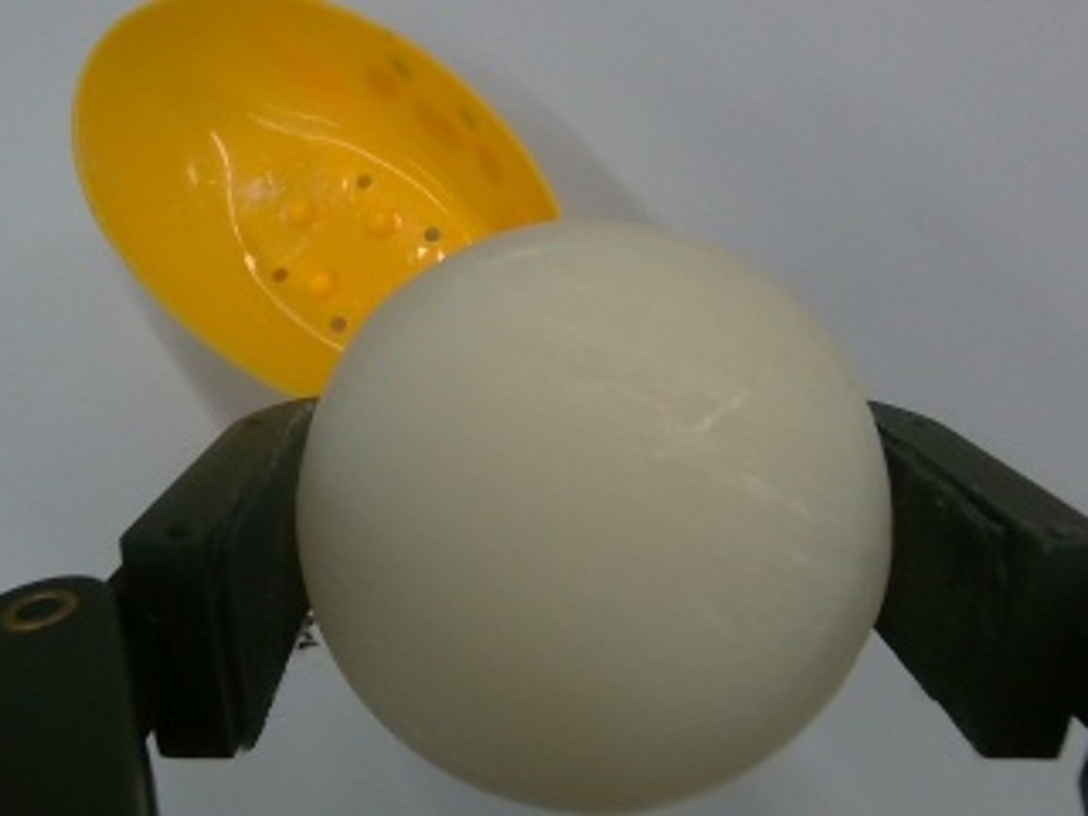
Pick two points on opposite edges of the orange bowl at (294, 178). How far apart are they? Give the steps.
Actual size ≈ 7.7 cm
Edges: (134, 269), (424, 54)
Size in pixels = √((424 - 134)² + (269 - 54)²) = 361 px
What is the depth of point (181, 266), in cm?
16.6
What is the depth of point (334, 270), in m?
0.181
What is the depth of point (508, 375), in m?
0.077
